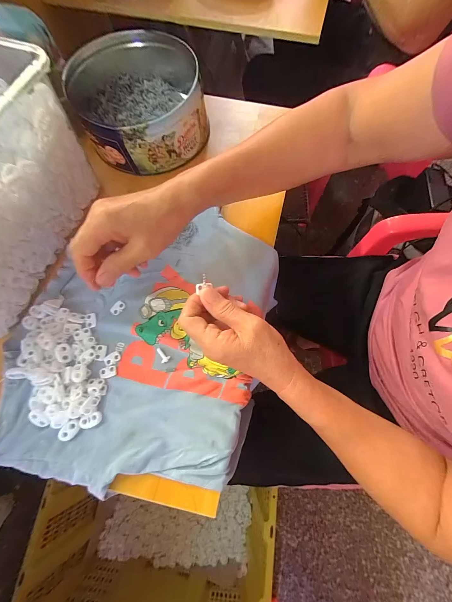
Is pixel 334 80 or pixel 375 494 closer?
pixel 375 494

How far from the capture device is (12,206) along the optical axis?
276 millimetres

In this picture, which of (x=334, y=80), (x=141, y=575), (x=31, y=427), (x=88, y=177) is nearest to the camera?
(x=31, y=427)

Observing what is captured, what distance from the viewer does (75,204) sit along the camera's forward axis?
1.160ft

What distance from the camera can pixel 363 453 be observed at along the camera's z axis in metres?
0.22

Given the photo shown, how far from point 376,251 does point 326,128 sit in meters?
0.27

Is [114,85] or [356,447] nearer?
[356,447]

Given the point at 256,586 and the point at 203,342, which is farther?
the point at 256,586

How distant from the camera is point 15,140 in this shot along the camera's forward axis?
30.0cm

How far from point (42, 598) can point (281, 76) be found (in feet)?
4.72

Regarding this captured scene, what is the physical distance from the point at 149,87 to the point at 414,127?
0.42 m

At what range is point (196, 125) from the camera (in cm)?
37.0

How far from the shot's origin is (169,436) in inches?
10.22

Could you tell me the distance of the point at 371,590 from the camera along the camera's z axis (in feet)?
1.82

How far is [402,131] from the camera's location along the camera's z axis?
0.768ft

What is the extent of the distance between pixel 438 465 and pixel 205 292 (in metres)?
0.30

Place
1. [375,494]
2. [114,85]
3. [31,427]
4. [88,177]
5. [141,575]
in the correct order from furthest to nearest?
[141,575] → [114,85] → [88,177] → [31,427] → [375,494]

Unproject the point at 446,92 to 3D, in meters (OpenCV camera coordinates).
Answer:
(0.179, -0.166, 0.188)

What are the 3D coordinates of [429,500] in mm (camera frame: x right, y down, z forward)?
(190, 187, 194)

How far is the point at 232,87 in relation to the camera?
0.96 metres

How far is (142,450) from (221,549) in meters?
0.62

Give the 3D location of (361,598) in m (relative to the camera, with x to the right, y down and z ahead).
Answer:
(0.363, 0.795, 0.552)

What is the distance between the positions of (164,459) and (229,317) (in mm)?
168
